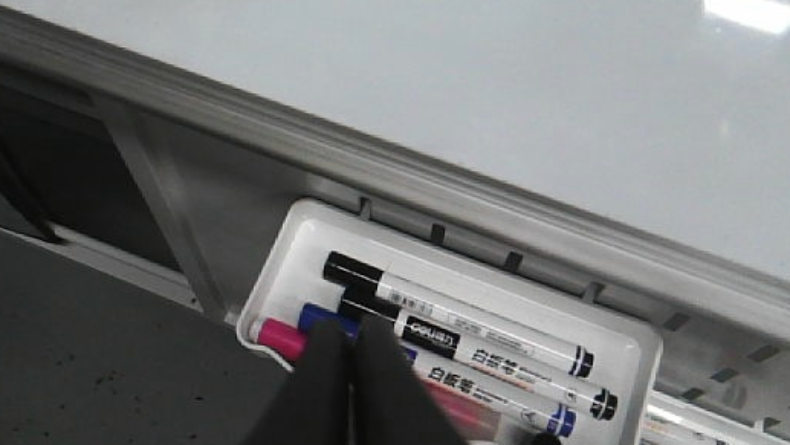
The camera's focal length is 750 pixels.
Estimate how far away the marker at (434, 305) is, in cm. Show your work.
True span ≈ 14.3 cm
Edges: (326, 264), (591, 366)
Apparent span = sqrt((591 - 326)^2 + (366 - 264)^2) = 284 px
Distance = focal length * true span / apparent span = 750 * 14.3 / 284 = 37.8 cm
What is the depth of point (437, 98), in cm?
24.5
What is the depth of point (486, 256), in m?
0.38
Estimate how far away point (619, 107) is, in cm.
22.8
